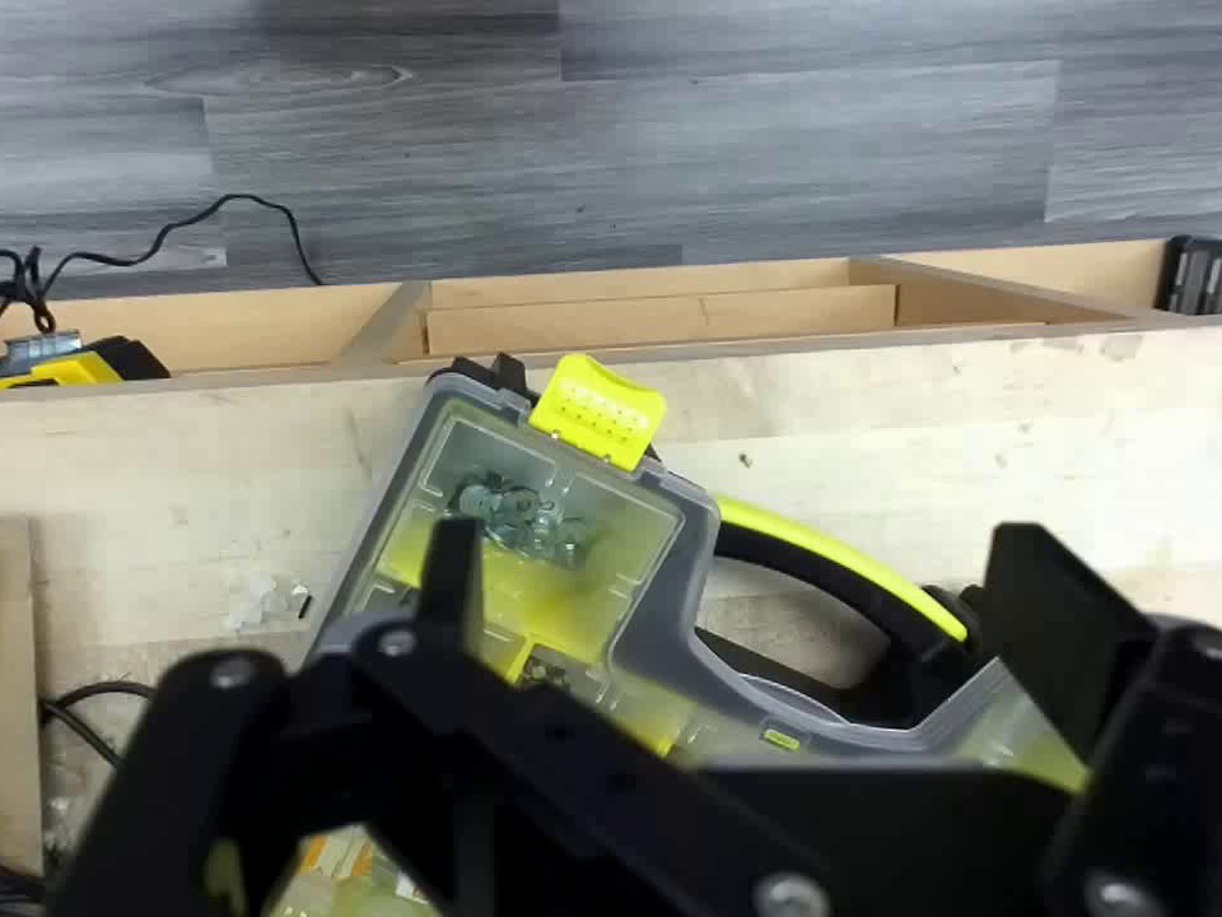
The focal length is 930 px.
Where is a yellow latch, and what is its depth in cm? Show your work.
Location: (602, 412)
Endpoints: (547, 385), (651, 439)
Size in the image = sqrt((651 - 547)**2 + (439 - 385)**2) = 117 px
Physical size ~ 4.7 cm
Distance = focal length * physical size / size in the image = 930 * 4.7 / 117 = 37.4 cm
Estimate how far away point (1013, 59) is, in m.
1.352
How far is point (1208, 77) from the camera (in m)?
1.385
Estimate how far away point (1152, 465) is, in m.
0.521
